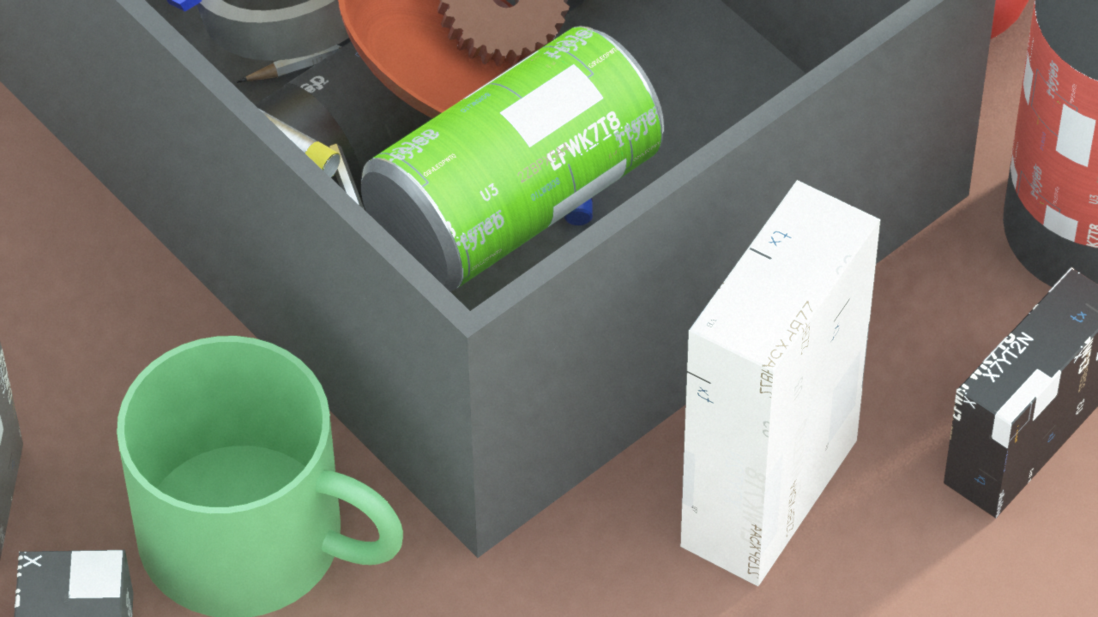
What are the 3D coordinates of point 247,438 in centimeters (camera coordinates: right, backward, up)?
(-13.4, -169.1, -5.8)

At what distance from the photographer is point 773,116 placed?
1590 mm

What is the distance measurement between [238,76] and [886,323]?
0.334 metres

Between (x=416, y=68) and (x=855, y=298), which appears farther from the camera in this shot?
(x=416, y=68)

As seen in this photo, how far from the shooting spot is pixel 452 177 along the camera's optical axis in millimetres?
1598

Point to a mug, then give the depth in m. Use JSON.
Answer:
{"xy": [233, 454], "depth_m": 1.694}

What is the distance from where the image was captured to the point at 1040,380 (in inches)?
64.02

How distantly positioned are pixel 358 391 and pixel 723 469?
17.3 cm

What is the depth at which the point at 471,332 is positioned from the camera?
152.9 centimetres

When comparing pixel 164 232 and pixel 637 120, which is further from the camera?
pixel 164 232

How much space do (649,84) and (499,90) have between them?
66 mm

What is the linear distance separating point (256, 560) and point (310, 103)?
0.232 m

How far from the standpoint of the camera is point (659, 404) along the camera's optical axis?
1.692 meters

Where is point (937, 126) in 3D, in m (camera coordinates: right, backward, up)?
(0.173, -1.704, 0.081)

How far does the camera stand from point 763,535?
5.330ft

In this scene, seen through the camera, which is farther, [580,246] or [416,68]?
[416,68]

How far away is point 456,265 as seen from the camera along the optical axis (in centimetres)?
160.4

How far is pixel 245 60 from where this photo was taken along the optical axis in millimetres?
1824
